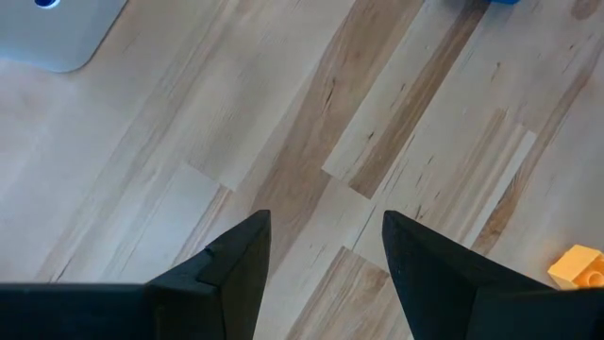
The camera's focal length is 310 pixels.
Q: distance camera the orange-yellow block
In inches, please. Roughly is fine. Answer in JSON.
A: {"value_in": 9}
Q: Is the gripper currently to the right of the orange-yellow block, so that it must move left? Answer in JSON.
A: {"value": false}
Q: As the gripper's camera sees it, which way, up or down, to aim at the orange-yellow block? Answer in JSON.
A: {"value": "down"}
